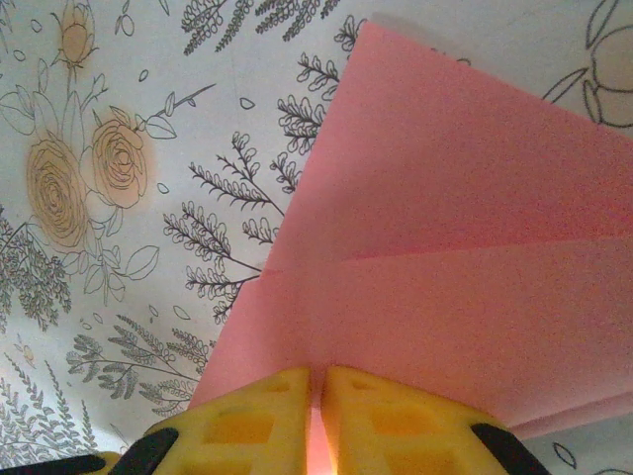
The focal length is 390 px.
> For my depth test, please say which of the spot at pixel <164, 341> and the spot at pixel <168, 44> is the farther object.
spot at pixel <164, 341>
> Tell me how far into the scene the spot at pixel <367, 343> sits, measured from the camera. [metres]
0.081
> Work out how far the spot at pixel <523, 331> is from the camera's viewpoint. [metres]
0.065
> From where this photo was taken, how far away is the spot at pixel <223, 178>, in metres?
0.095
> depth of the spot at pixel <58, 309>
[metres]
0.155
